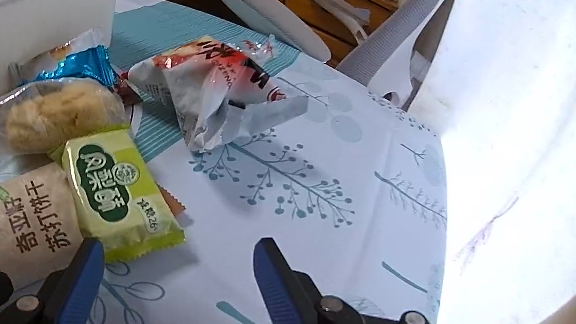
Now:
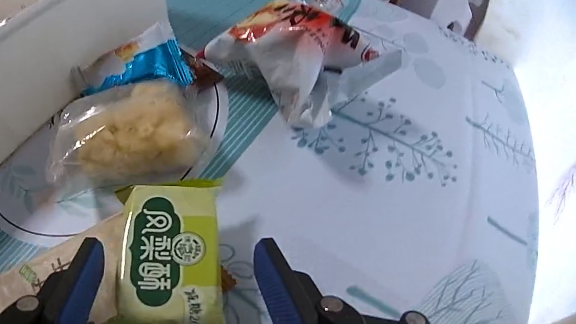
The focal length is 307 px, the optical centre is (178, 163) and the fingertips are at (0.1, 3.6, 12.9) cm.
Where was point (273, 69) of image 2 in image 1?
[182, 95]
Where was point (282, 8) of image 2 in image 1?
[204, 44]
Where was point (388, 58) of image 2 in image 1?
[293, 102]
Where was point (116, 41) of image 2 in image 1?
[53, 43]
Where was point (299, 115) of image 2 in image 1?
[194, 137]
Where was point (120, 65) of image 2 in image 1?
[53, 64]
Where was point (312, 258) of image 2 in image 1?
[190, 270]
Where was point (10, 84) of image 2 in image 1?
out of view
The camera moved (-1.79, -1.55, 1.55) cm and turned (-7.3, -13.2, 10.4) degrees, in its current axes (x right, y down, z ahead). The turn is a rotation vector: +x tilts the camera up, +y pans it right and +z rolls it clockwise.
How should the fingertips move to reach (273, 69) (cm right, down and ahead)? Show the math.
Match in image 1: (182, 95)
Lens distortion: too large to triangulate
Depth ≈ 15.4 cm
Right of the camera ≈ 5.1 cm
Down from the camera ≈ -5.1 cm
From the fingertips = (right, down, depth) - fingertips = (5.1, -5.1, 15.4) - (0.1, 3.6, 12.9) = (5.0, -8.7, 2.5) cm
Would closing now pinch that exact spot? no
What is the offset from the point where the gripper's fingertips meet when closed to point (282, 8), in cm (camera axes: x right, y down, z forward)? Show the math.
Match in image 1: (204, 44)
Lens distortion: too large to triangulate
Depth ≈ 15.1 cm
Right of the camera ≈ 5.9 cm
Down from the camera ≈ -8.8 cm
From the fingertips = (right, down, depth) - fingertips = (5.9, -8.8, 15.1) - (0.1, 3.6, 12.9) = (5.8, -12.4, 2.2) cm
Would closing now pinch that exact spot? no
